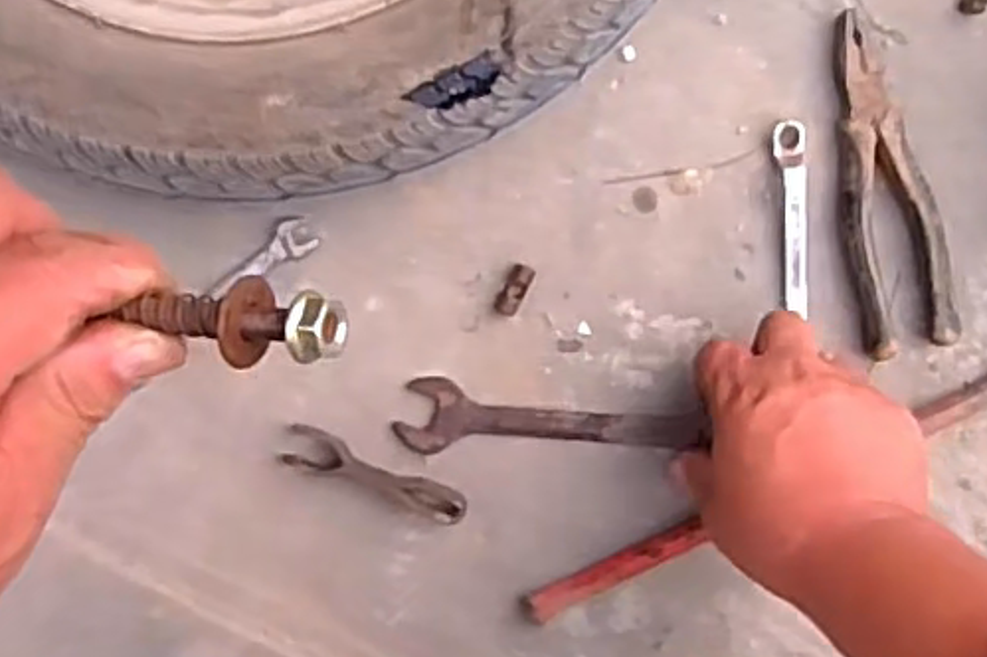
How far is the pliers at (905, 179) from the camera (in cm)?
54.6
